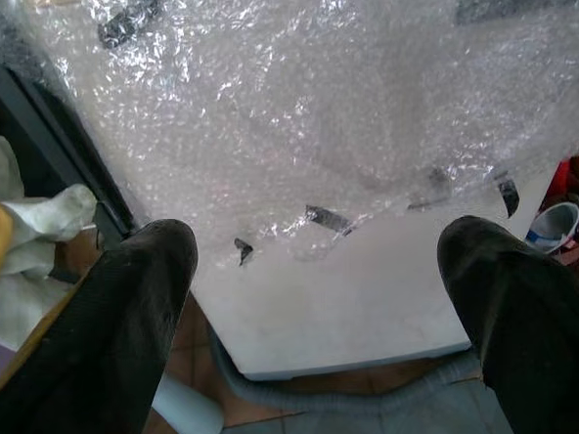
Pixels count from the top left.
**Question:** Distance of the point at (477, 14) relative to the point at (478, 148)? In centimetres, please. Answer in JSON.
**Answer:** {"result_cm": 12.1}

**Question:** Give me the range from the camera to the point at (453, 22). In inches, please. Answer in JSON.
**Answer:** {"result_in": 11.7}

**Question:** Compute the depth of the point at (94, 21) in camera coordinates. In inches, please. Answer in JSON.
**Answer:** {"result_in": 11.5}

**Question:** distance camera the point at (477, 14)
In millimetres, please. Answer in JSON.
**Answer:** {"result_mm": 294}

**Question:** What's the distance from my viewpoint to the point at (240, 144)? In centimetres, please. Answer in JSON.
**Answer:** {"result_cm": 34.9}

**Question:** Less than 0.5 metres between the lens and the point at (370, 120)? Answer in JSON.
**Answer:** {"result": true}

